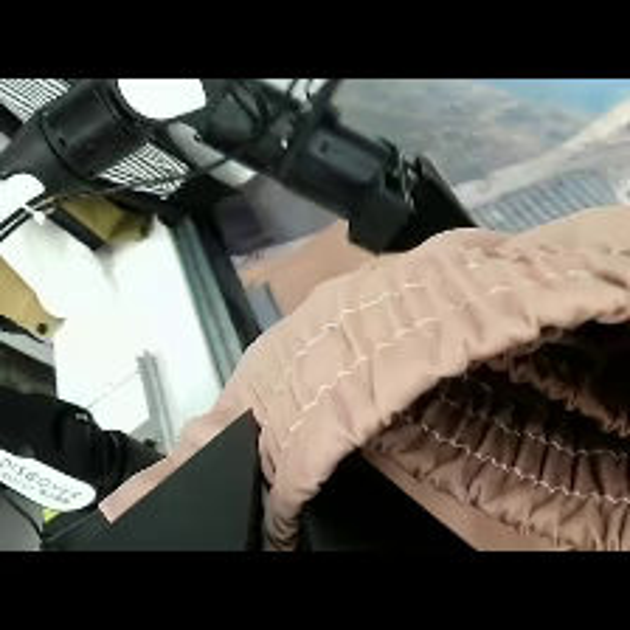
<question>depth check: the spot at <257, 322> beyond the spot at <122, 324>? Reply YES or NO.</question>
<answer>NO</answer>
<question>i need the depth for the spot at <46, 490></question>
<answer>26.5 in</answer>
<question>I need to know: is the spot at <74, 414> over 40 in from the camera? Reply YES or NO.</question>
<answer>NO</answer>
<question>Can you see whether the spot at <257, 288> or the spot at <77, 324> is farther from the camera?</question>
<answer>the spot at <77, 324></answer>
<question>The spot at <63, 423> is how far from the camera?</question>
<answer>26.2 in</answer>
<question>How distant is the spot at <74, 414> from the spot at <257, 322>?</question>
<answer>10.4 in</answer>
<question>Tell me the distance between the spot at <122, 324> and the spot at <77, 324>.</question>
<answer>4.7 in</answer>
